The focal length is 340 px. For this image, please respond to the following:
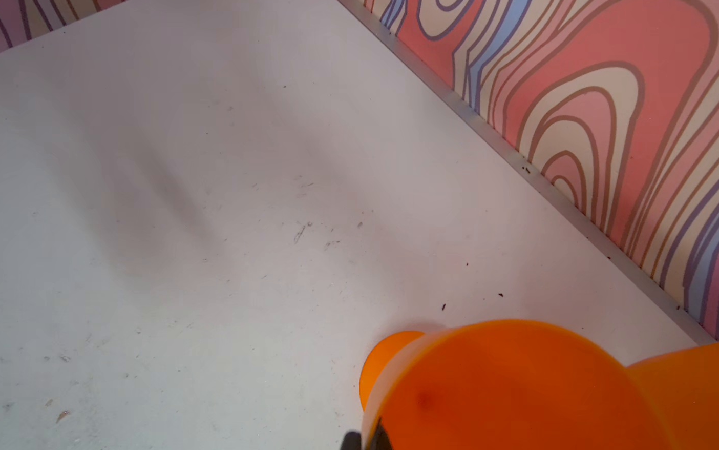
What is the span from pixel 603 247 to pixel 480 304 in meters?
0.160

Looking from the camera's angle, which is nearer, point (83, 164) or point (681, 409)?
point (681, 409)

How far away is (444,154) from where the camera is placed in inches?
13.90

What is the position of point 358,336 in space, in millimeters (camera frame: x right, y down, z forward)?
(-1, 84, 266)

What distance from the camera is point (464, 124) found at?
0.373m

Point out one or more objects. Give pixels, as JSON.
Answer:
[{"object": "upright orange wine glass", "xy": [501, 425]}]

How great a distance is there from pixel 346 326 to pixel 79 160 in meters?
0.262

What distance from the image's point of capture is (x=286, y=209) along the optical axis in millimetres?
304

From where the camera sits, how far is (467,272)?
302 mm

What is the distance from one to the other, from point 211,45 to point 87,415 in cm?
32.8

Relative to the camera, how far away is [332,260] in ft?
0.951

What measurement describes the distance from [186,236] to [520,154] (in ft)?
1.142

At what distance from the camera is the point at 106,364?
0.774ft

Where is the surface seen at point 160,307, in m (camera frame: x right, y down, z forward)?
(-0.150, 0.059, 0.256)

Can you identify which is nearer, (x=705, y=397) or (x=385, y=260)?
(x=705, y=397)

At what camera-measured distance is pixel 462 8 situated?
1.181ft

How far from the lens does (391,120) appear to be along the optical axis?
1.185 ft

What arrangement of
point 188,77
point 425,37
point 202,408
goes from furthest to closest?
point 425,37
point 188,77
point 202,408
